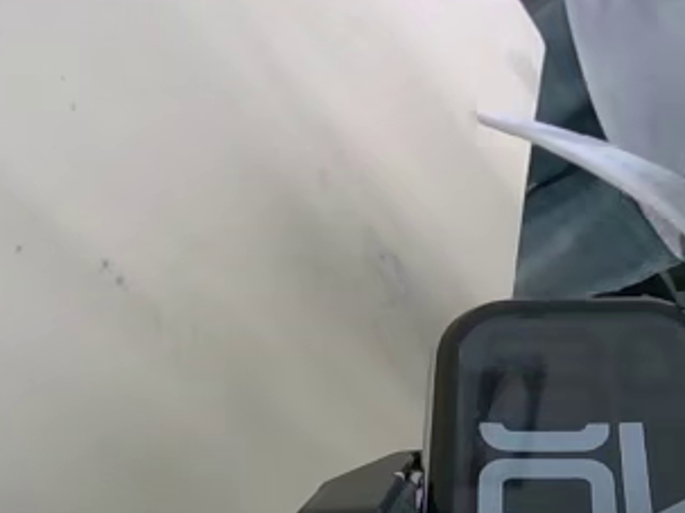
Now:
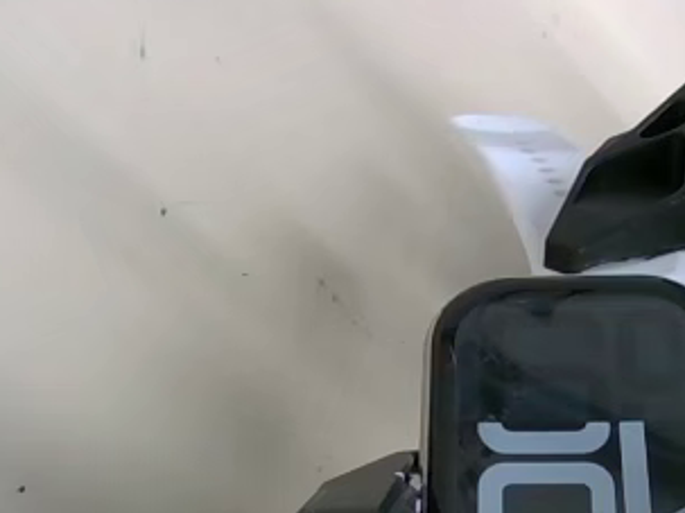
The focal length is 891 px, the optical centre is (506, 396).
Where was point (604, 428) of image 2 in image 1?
moved
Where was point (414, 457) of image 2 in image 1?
on the gripper
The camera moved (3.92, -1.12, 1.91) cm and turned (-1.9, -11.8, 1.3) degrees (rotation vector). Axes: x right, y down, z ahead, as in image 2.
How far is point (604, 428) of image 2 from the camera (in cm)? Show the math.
Match in image 1: it moved, so can't triangulate
Estimated depth ~ 9.3 cm
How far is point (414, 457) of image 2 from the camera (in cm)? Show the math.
Match in image 1: it moves with the camera, so can't triangulate
Estimated depth ~ 10.0 cm
